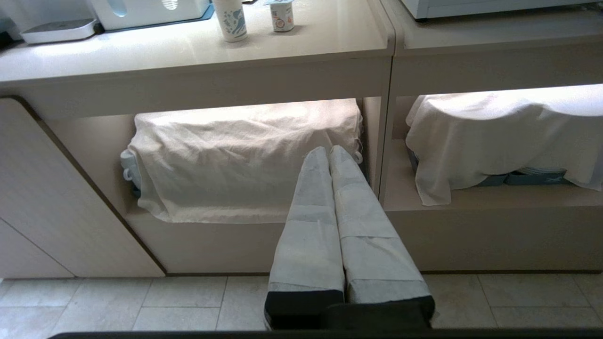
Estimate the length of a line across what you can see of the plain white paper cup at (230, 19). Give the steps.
Physical size ≈ 5.5 cm
Edges: (218, 22), (244, 17)
Size in the image = √((244 − 218)² + (22 − 17)²) = 26 px
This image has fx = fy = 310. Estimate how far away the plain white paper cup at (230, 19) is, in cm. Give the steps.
Distance from the camera = focal length × physical size ÷ size in the image = 310 × 5.5 ÷ 26 = 65.6 cm
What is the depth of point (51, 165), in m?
0.823
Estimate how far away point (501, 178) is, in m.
0.927
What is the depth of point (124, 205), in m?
0.999
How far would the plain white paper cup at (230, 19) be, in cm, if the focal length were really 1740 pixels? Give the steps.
Distance from the camera = focal length × physical size ÷ size in the image = 1740 × 5.5 ÷ 26 = 368.1 cm
